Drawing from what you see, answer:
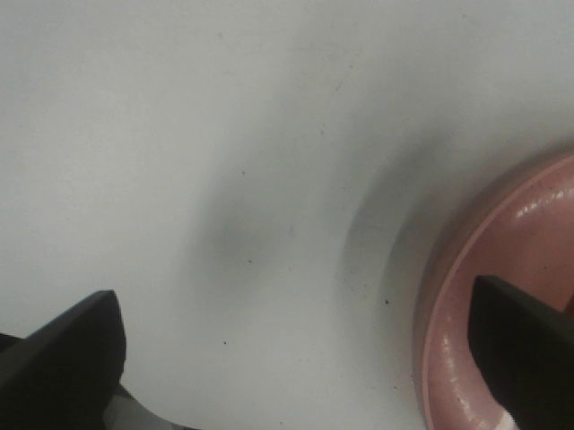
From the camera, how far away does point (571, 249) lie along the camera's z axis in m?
0.233

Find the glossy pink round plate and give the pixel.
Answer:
[466, 296]

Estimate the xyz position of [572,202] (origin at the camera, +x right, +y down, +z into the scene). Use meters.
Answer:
(0.145, 0.002, 0.230)

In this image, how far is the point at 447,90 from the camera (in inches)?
8.43

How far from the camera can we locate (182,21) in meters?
0.194

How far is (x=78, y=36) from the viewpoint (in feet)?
0.621

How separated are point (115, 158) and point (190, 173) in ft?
0.109

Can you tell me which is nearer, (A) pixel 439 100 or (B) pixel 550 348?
(B) pixel 550 348

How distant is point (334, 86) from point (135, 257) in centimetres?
12.1

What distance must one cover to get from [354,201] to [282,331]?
73 mm

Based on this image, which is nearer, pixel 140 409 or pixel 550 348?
pixel 550 348

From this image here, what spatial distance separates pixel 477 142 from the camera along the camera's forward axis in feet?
0.722

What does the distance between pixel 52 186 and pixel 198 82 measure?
79 millimetres

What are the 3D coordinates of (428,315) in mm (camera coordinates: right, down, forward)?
(69, 57, 219)

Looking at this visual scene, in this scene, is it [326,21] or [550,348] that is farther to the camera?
[326,21]

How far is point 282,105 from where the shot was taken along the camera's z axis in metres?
0.204

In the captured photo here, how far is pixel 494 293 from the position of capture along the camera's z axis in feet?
0.373

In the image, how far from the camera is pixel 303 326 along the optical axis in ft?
0.727
